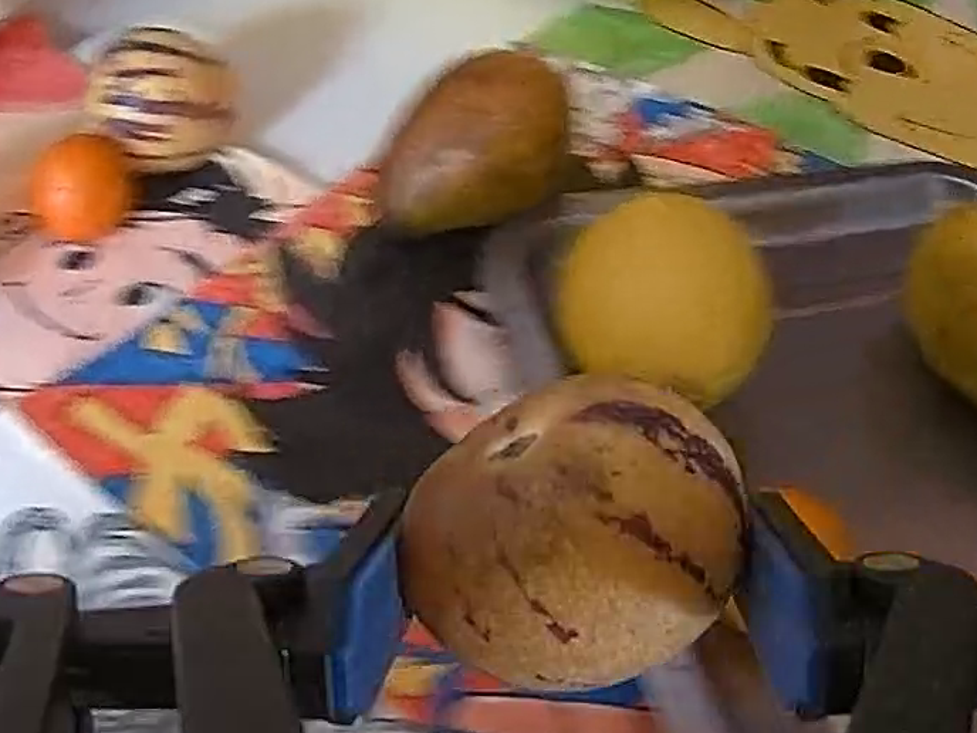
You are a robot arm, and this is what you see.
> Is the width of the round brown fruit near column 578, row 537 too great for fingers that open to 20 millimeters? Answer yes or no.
Yes
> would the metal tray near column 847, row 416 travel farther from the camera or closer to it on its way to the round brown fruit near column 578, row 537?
Closer
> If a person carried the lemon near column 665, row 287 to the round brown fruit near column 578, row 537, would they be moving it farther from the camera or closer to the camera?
Closer
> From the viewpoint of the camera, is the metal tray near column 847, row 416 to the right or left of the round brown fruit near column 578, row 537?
Right
